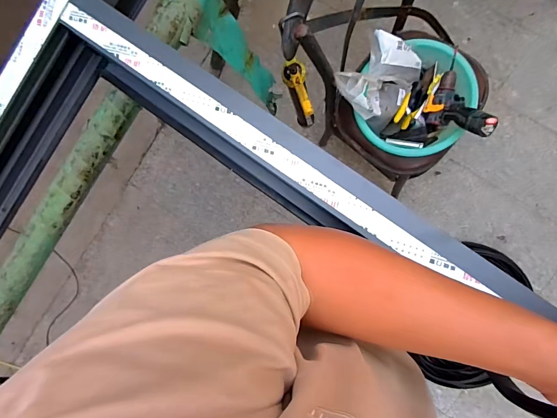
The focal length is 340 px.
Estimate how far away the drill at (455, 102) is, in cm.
89.6
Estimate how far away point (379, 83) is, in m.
0.866
